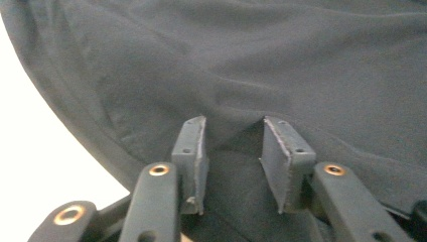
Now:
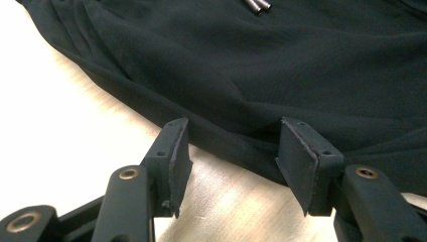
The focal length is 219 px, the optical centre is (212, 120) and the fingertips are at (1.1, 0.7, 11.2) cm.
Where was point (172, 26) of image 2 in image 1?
[158, 6]
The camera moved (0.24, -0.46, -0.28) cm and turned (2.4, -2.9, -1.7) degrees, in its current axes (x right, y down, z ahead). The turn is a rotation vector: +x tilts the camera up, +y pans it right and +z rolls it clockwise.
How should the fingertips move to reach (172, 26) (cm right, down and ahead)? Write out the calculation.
In image 1: (158, 6)
Lens distortion: small
Without the rotation = (158, 6) rotated by (-2.4, 2.9, 1.7) degrees = (174, 17)
Shift in y = 17 − 26 = -9 px, too small to triangulate
Depth ≈ 14.6 cm
Right of the camera = (x − centre x) × depth / focal length = (172 − 212) × 14.6 / 219 = -2.7 cm
Down from the camera = (y − centre y) × depth / focal length = (26 − 120) × 14.6 / 219 = -6.3 cm
From the fingertips = (right, down, depth) − fingertips = (-2.7, -6.3, 14.6) − (1.1, 0.7, 11.2) = (-3.8, -7.0, 3.4) cm
Would closing now pinch that exact spot? no
